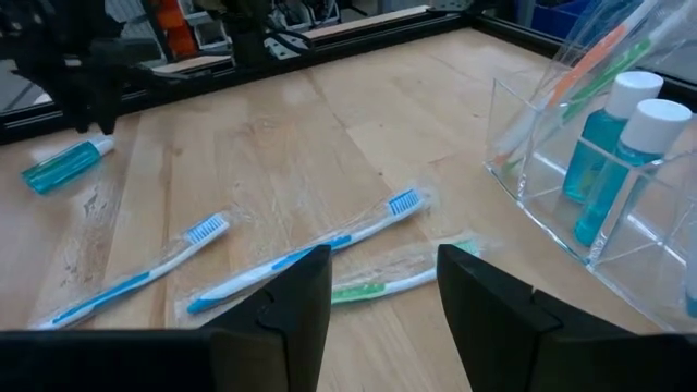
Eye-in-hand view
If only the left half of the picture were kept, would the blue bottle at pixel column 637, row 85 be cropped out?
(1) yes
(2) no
1

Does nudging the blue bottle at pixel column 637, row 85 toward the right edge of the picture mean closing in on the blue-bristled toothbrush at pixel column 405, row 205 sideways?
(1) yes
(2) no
2

